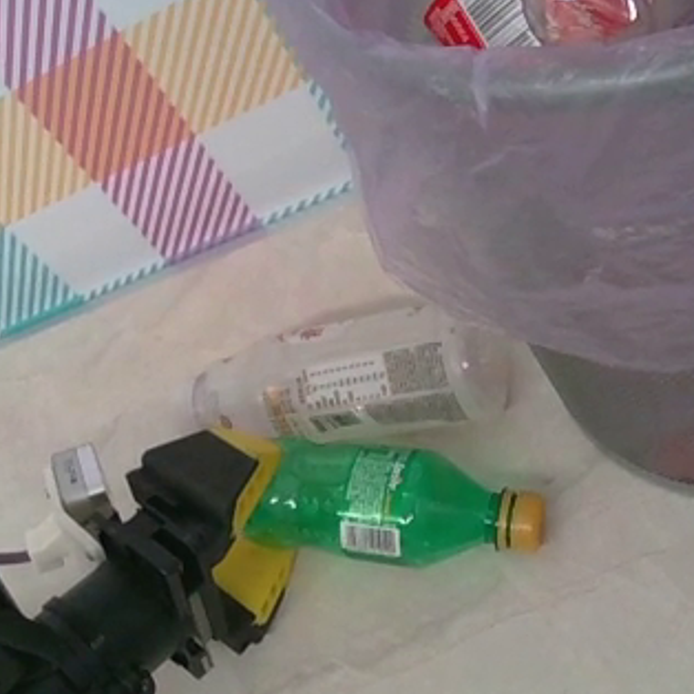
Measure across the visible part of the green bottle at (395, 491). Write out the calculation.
Actual span ≈ 5.8 cm
Endpoints: (385, 561), (402, 447)
Apparent span = sqrt((402 - 385)^2 + (561 - 447)^2) = 115 px
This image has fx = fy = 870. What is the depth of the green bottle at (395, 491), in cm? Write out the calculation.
Distance = focal length * actual span / apparent span = 870 * 5.8 / 115 = 43.9 cm
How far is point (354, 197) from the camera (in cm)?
63.3
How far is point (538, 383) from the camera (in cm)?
48.9
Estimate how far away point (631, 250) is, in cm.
22.5
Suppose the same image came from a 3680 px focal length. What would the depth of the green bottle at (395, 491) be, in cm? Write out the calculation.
Distance = focal length * actual span / apparent span = 3680 * 5.8 / 115 = 185.6 cm
